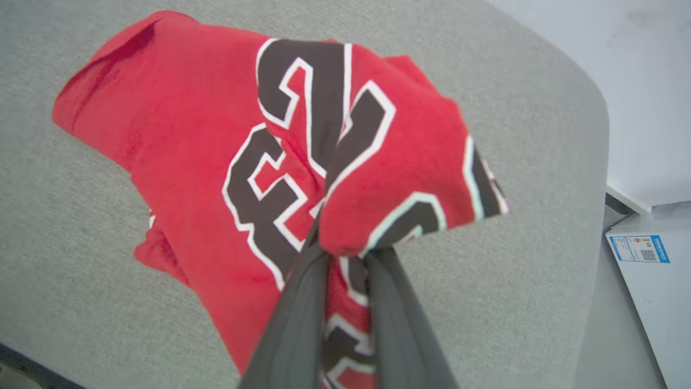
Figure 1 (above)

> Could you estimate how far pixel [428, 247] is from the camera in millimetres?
approximately 208mm
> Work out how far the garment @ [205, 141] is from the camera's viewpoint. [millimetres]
approximately 147mm
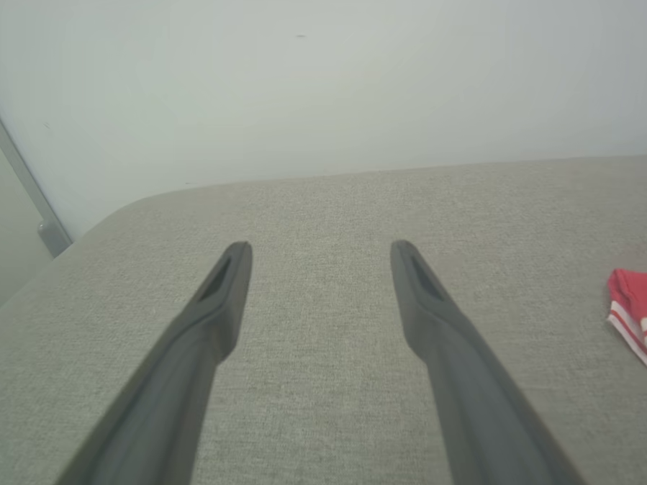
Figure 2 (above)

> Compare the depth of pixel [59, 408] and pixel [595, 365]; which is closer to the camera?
pixel [595, 365]
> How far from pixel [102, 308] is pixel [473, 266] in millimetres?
approximately 306mm
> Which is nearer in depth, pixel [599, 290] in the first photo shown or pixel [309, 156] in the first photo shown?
pixel [309, 156] in the first photo shown
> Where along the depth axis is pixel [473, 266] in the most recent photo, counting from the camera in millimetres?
approximately 266mm
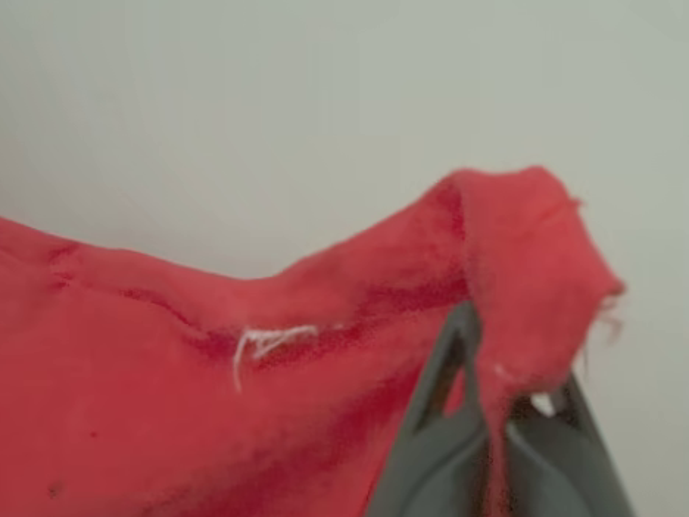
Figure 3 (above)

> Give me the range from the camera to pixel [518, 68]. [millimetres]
approximately 266mm
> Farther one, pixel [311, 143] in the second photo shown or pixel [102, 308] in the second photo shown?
pixel [311, 143] in the second photo shown
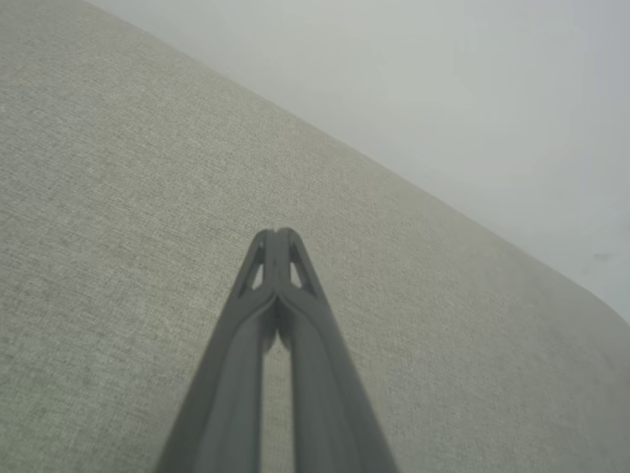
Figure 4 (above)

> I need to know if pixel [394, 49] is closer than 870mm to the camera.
yes
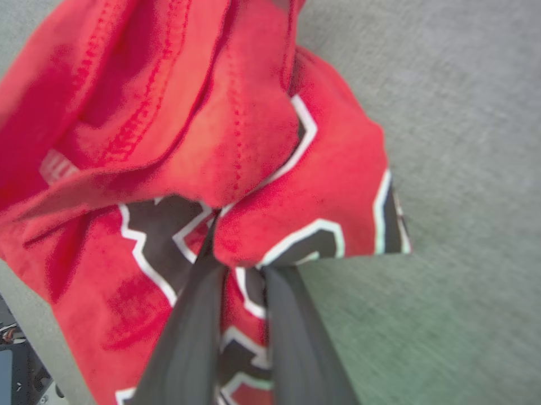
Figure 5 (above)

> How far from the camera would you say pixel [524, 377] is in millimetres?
approximately 88mm
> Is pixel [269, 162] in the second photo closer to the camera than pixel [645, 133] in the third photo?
no
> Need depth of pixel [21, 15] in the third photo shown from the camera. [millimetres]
approximately 392mm
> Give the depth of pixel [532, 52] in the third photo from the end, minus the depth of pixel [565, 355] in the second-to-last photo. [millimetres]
-126mm
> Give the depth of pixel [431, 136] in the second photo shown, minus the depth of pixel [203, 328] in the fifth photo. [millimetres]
524mm
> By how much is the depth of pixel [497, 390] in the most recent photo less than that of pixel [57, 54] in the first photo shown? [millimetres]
88mm
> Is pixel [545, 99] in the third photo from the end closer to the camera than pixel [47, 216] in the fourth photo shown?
no
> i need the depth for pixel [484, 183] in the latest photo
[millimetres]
approximately 99mm
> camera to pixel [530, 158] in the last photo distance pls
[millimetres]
approximately 97mm
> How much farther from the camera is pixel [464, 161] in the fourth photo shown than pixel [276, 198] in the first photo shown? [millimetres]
566mm
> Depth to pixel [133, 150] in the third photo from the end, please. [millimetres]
approximately 376mm
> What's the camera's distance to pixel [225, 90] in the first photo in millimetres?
approximately 139mm
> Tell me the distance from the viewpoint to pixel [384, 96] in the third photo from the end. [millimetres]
approximately 283mm
